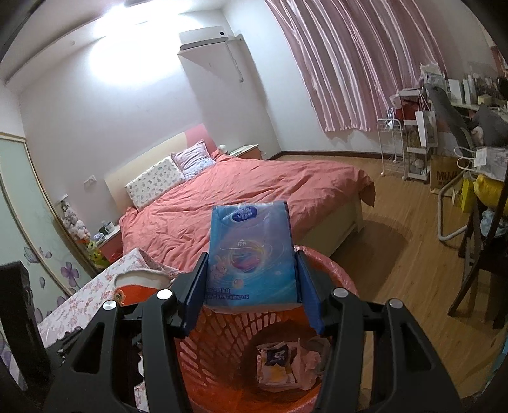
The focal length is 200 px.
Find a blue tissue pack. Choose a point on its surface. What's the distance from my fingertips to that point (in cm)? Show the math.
Where the fingertips would meet: pixel (255, 261), depth ≈ 12.9 cm
Blue tissue pack: pixel (251, 257), depth ≈ 10.5 cm
Forward = object depth - fingertip depth = 10.5 - 12.9 = -2.4 cm
Right of the fingertips ≈ -0.3 cm
Down from the fingertips ≈ -0.9 cm
Total distance = √(forward² + right² + down²) = √((-2.4)² + (-0.3)² + (-0.9)²) = 2.6 cm
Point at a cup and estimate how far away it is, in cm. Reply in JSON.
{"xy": [135, 286], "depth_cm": 14.9}
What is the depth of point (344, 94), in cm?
175.2
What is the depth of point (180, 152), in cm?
223.2
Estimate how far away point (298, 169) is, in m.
1.19
